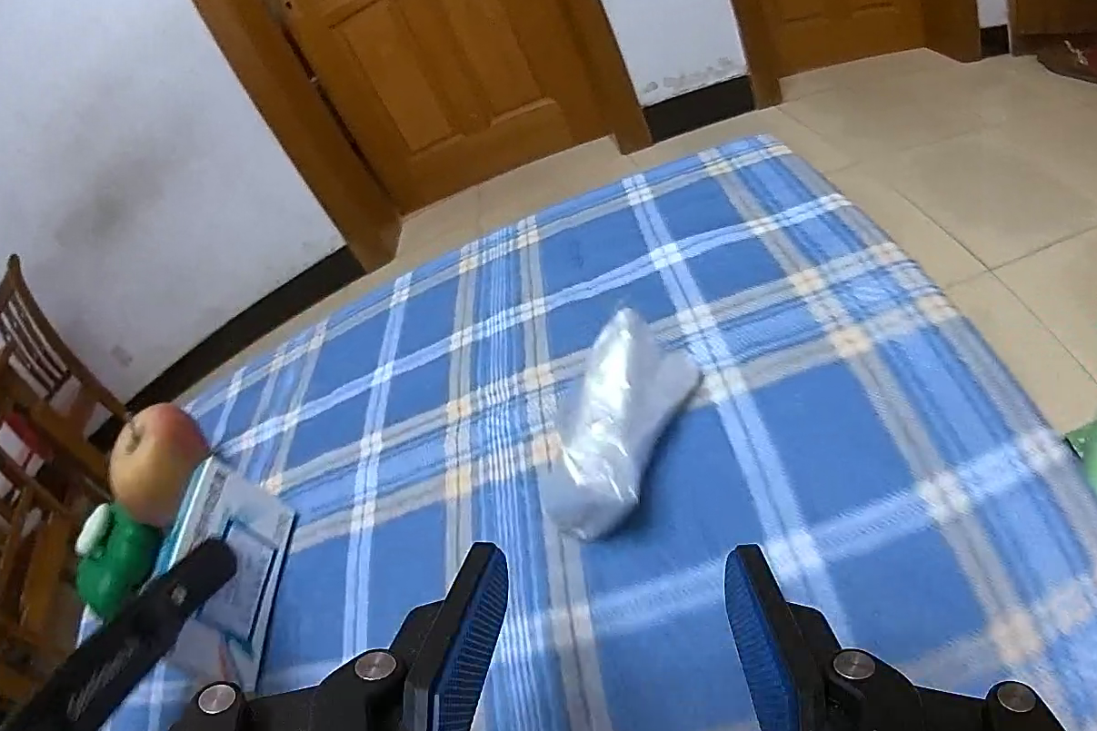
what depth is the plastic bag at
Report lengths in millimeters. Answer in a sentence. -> The depth is 170 mm.
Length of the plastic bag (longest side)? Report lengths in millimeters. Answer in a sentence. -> My estimate is 67 mm.
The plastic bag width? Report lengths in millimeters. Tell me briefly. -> Something like 30 mm.
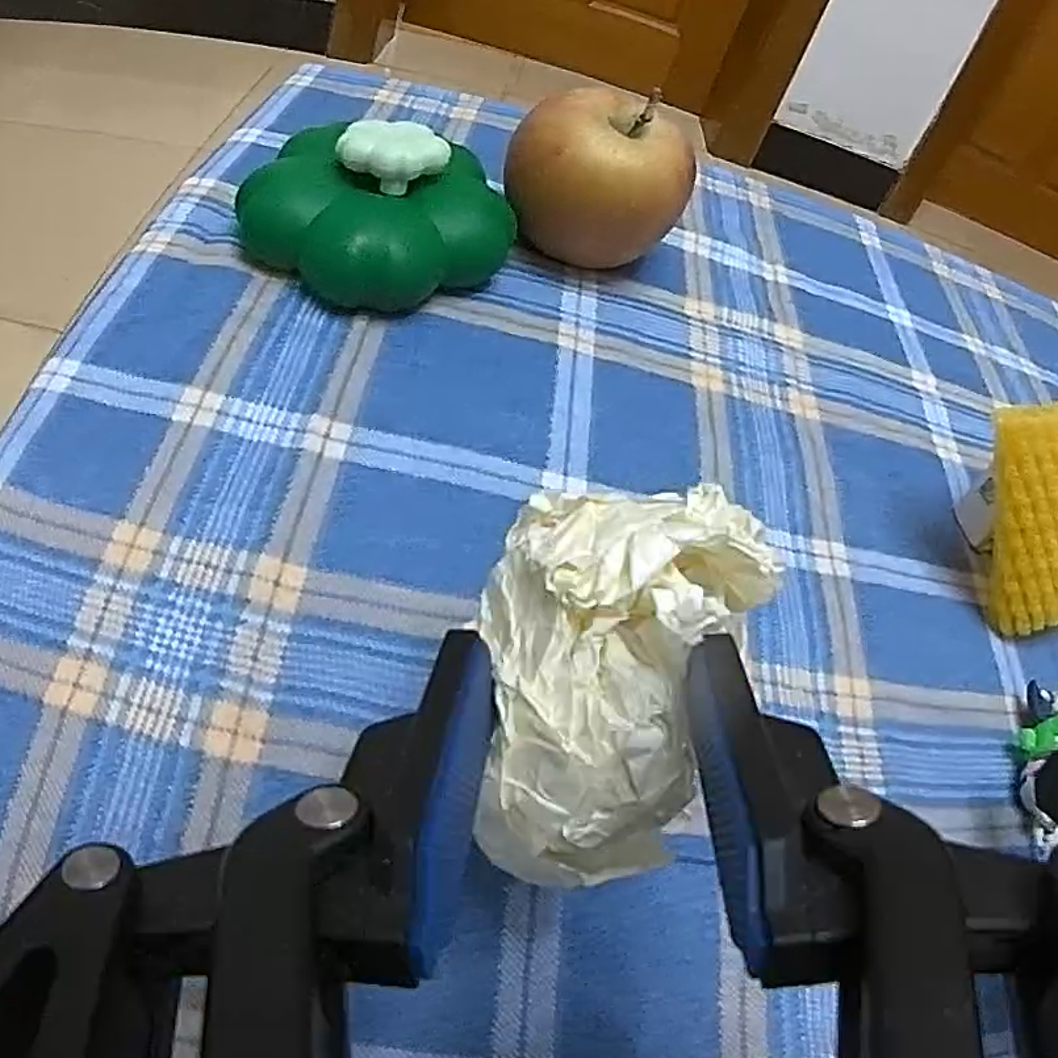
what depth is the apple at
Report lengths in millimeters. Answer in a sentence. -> The depth is 263 mm.
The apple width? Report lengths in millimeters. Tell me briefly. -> Something like 67 mm.
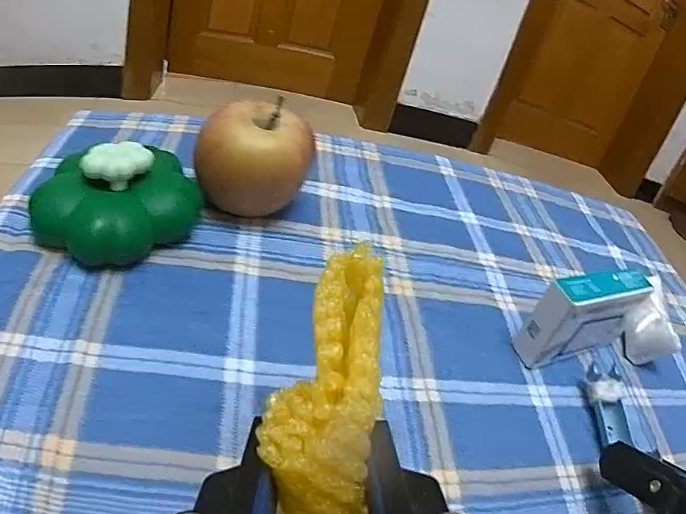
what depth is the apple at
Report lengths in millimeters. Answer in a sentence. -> The depth is 243 mm.
